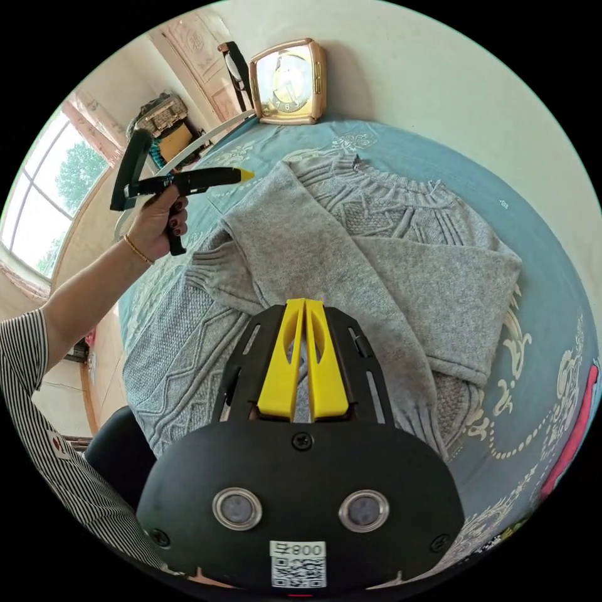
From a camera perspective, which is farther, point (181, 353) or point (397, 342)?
point (181, 353)

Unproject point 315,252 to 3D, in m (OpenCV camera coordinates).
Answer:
(0.016, -0.066, 0.219)

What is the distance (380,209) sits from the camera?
0.746ft

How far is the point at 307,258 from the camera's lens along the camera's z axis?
0.719 ft

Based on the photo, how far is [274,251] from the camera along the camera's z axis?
23.6 cm

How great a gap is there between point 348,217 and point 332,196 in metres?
0.058

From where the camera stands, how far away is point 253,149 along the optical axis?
16.91 inches

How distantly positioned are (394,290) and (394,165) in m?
0.288

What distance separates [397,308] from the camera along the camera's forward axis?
170 mm

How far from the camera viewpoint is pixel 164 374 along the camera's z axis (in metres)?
0.235

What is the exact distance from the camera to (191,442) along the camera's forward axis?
0.039 metres

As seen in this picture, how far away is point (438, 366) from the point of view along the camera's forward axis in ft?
0.473

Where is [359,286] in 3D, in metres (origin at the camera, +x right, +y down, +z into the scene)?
(0.064, -0.021, 0.195)

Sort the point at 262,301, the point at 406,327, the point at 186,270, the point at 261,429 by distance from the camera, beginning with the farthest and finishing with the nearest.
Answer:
the point at 186,270 > the point at 262,301 > the point at 406,327 > the point at 261,429

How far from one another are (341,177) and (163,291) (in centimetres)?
42.7

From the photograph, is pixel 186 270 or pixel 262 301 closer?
pixel 262 301

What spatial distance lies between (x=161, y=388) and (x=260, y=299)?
248mm

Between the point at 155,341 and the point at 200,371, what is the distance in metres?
0.139

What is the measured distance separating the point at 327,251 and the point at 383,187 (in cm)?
17.0

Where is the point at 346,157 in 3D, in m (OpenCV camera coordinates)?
(0.089, -0.304, 0.281)

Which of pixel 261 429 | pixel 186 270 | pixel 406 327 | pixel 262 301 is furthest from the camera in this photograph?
pixel 186 270

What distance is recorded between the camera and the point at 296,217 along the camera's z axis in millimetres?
257

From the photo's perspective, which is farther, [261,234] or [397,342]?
[261,234]
